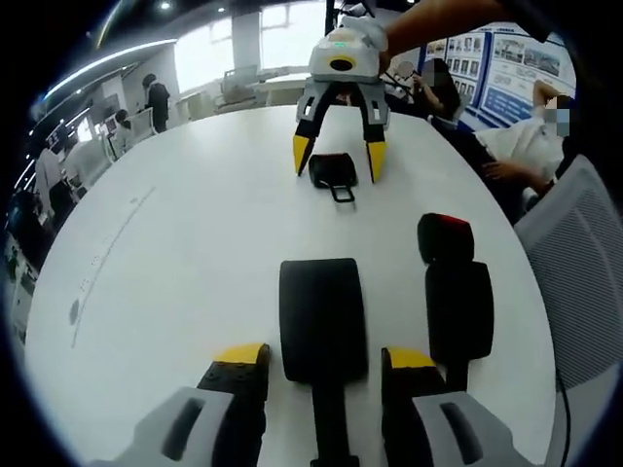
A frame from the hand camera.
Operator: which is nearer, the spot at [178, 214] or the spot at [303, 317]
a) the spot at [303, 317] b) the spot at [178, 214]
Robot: a) the spot at [303, 317]
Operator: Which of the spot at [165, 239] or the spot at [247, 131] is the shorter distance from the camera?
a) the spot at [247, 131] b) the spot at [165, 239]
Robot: b) the spot at [165, 239]
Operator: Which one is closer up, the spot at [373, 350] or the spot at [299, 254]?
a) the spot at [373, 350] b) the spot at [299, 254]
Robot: a) the spot at [373, 350]
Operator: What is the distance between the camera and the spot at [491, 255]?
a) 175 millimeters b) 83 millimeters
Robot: a) 175 millimeters
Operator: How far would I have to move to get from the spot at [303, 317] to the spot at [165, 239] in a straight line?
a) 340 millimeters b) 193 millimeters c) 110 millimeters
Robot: b) 193 millimeters
